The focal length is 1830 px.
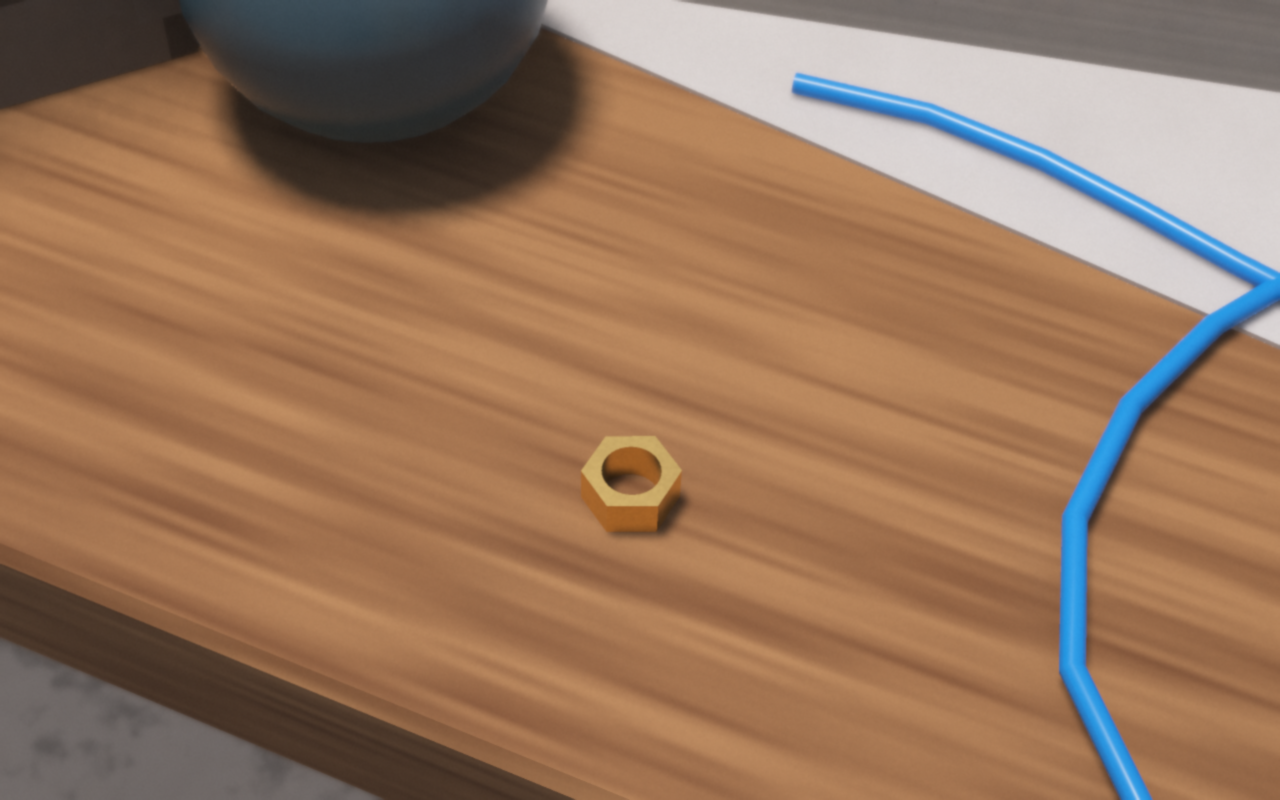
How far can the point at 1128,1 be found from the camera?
0.327 m

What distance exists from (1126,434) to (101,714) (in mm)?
882

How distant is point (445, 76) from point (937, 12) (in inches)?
3.93

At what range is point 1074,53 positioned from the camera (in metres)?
0.338

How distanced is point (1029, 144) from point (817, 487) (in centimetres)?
8.3

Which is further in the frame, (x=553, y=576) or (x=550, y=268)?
(x=550, y=268)

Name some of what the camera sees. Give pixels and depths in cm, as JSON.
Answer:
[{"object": "nut", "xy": [634, 462], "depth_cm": 27.5}]

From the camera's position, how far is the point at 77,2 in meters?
0.315

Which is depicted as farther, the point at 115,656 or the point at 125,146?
the point at 125,146

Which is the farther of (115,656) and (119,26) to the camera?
(119,26)

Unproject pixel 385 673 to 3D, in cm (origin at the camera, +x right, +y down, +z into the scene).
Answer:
(-3.5, 3.8, 25.4)

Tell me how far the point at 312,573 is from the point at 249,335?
0.048 meters

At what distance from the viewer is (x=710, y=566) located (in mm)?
267

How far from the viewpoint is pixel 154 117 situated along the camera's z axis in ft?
1.064

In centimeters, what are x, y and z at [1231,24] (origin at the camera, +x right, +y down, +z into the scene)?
(10.5, -6.7, 32.7)

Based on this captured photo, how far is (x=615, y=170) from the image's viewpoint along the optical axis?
0.319 m

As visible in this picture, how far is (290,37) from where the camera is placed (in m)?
0.281

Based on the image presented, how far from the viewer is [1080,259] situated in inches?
12.11
